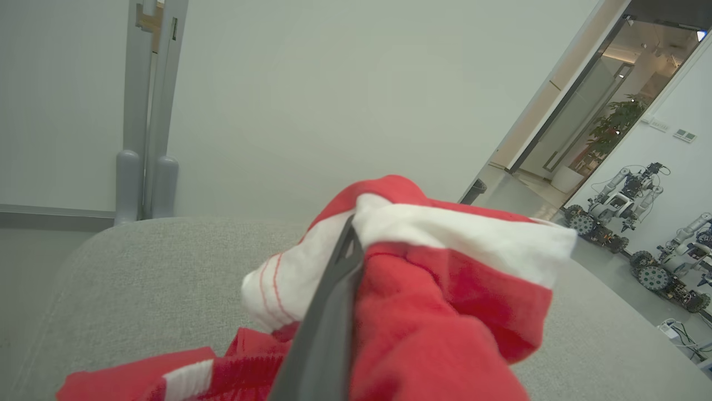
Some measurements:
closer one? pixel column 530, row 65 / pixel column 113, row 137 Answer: pixel column 113, row 137
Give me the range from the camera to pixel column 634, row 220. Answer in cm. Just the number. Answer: 262.4
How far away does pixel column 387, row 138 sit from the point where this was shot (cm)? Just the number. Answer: 74.8
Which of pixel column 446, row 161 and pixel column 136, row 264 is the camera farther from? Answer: pixel column 446, row 161
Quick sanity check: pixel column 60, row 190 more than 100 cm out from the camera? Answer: No.
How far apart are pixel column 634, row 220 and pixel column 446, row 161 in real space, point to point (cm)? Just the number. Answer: 306.7
